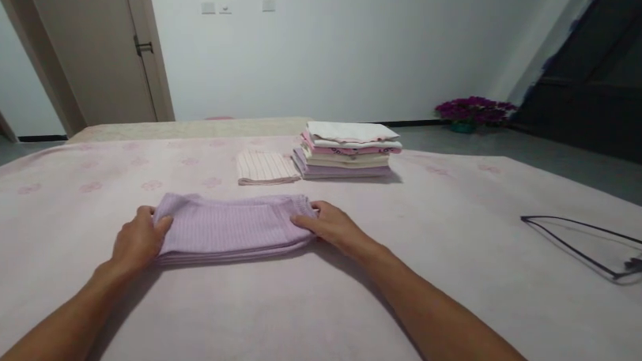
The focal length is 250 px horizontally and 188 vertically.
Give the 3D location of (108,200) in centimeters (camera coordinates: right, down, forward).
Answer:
(-45.7, 7.3, 45.5)

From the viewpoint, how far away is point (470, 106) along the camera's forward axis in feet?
8.230

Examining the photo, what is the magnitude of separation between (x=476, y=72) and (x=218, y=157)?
2.413 m

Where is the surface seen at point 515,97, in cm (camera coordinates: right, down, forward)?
(158.8, -96.9, 259.3)

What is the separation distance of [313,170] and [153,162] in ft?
1.493

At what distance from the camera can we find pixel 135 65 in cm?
143.4

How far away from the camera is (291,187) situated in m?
0.604

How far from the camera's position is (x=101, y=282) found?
0.845 feet

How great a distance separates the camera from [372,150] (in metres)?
0.615

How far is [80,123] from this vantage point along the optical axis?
153.6 cm

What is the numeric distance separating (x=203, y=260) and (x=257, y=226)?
0.359 ft

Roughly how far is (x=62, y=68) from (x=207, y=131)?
179.2 centimetres

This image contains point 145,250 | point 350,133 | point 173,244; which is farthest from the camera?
point 350,133

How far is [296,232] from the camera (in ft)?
1.441

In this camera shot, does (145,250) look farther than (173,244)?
No

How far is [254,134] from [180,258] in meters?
0.628

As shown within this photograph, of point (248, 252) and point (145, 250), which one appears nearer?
point (145, 250)

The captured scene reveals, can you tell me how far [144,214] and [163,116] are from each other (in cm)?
190.8

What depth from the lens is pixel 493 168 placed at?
0.841 metres

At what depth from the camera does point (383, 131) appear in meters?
0.649

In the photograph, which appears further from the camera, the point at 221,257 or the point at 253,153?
the point at 253,153

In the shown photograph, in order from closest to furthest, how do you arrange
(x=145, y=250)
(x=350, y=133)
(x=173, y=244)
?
(x=145, y=250) → (x=173, y=244) → (x=350, y=133)

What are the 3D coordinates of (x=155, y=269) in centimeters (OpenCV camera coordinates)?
(-23.7, 17.8, 34.4)
